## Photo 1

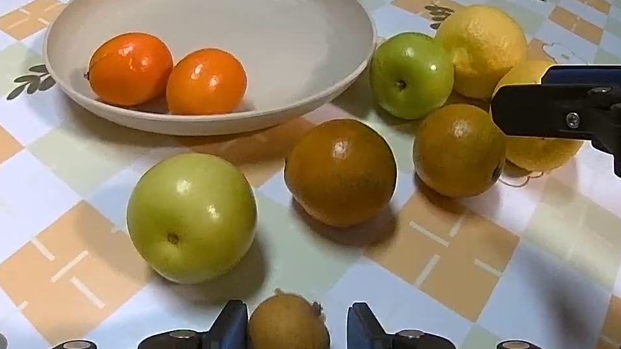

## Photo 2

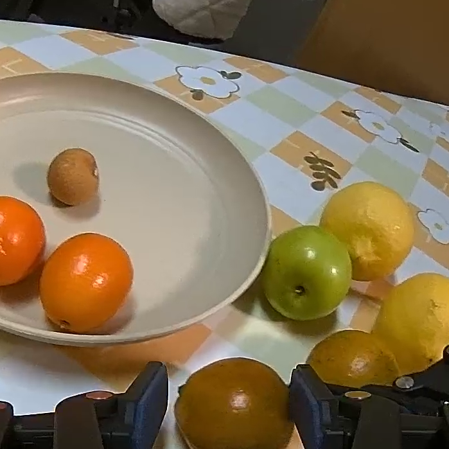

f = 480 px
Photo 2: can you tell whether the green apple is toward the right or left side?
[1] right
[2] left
1
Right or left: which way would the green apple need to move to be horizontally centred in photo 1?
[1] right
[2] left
1
